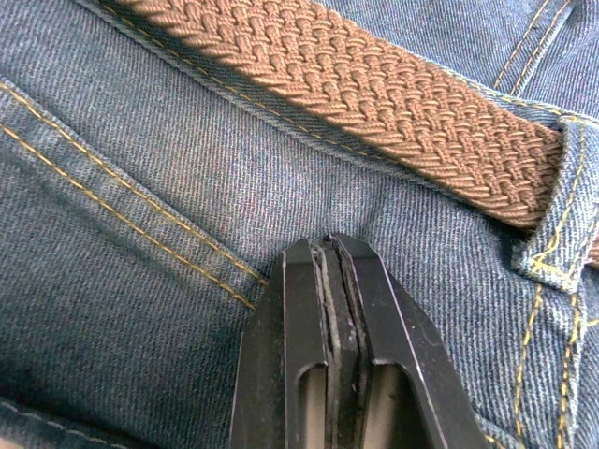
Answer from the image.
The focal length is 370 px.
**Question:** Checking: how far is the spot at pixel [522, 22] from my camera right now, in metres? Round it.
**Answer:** 0.13 metres

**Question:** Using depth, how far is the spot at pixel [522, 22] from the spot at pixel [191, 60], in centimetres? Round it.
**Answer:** 11 centimetres

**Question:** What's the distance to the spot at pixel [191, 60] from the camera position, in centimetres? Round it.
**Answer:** 9 centimetres

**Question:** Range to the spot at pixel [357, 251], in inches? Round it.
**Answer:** 3 inches

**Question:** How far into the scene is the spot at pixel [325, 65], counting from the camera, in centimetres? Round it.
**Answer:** 9 centimetres

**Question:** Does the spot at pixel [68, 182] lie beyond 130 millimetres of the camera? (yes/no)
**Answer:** no

